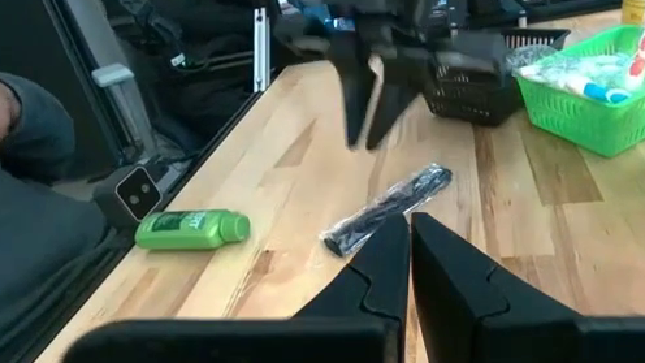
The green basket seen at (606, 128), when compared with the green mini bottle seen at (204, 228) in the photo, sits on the right.
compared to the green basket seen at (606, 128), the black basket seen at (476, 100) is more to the left in this shot.
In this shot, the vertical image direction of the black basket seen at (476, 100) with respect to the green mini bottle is up.
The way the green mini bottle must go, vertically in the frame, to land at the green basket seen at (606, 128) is up.
